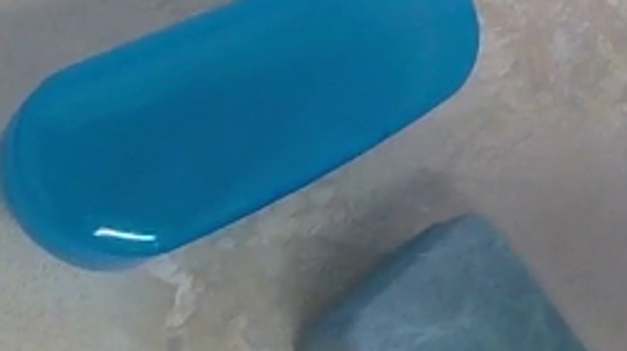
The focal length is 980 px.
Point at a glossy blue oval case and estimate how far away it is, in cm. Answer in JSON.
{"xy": [161, 139], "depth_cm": 25.1}
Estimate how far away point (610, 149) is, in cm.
37.4
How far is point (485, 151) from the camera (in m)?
0.35
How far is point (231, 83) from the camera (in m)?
0.26
